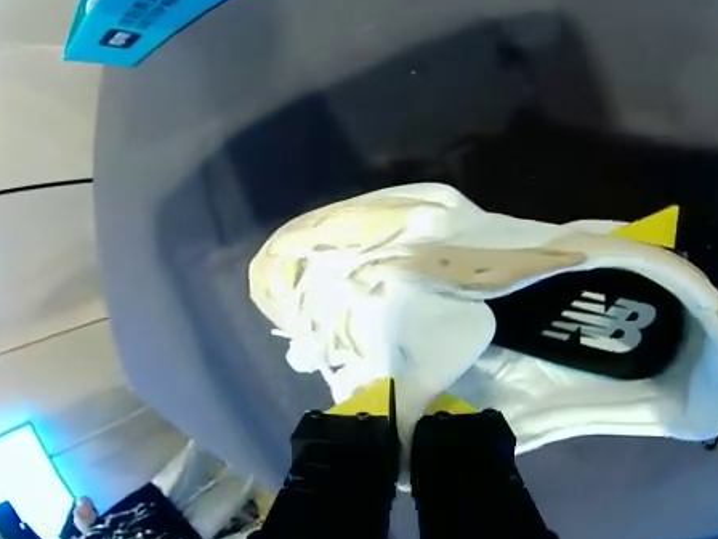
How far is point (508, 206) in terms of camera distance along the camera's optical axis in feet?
0.609

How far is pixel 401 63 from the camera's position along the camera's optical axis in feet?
0.646

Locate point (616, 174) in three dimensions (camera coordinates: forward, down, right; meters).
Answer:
(0.148, -0.054, 0.146)

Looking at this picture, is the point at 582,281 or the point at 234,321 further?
the point at 234,321

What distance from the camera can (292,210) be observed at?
0.877ft

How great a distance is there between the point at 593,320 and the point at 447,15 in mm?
208

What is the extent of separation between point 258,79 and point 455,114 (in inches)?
7.21

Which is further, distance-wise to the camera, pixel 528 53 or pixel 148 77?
pixel 148 77

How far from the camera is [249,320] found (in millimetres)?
327

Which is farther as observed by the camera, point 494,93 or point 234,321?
point 234,321

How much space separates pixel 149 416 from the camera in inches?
64.94

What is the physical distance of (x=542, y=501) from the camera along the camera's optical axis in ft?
0.703

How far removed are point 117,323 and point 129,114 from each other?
0.421 meters

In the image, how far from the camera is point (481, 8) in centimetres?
16.0

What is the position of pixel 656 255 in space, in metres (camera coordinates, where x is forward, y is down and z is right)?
(0.088, -0.003, 0.107)

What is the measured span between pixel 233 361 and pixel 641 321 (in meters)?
0.378

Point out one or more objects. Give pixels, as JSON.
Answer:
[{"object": "laces", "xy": [313, 312]}, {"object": "white fabric tongue", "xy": [430, 345]}]

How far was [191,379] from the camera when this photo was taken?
1.431 ft
